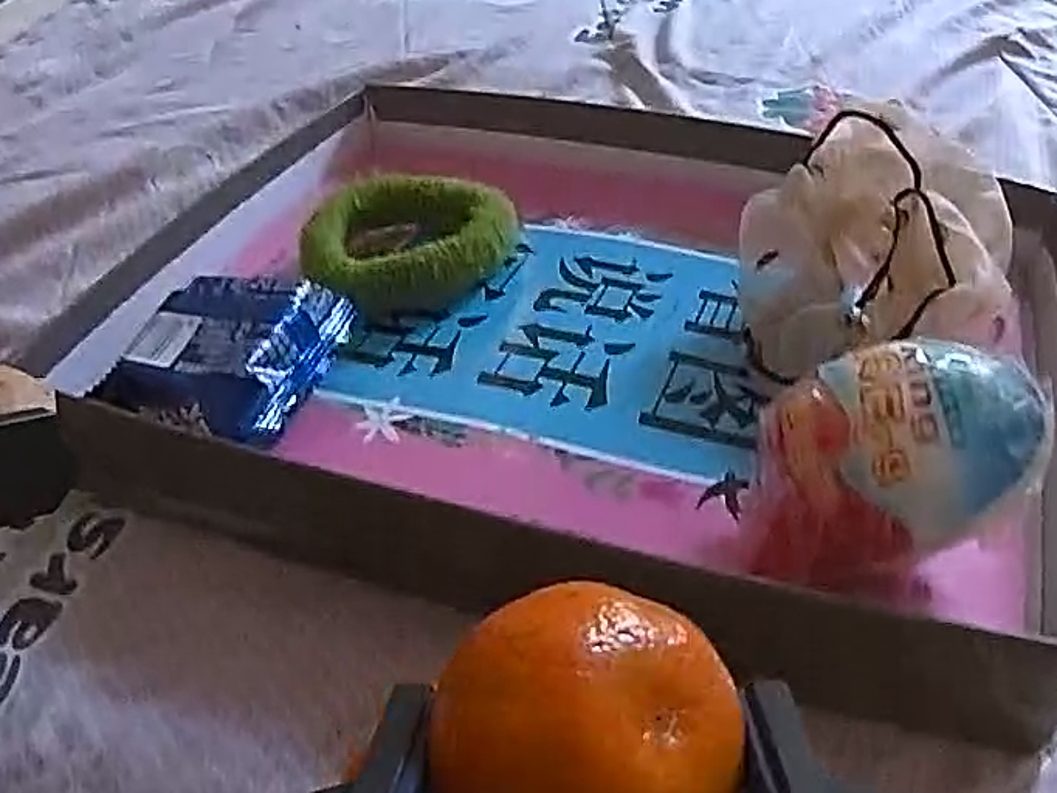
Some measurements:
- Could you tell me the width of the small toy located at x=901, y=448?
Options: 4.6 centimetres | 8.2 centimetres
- 4.6 centimetres
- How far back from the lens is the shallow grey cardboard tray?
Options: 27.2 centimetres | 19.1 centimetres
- 19.1 centimetres
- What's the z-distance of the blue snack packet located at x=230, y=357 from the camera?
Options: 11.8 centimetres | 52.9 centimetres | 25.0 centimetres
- 25.0 centimetres
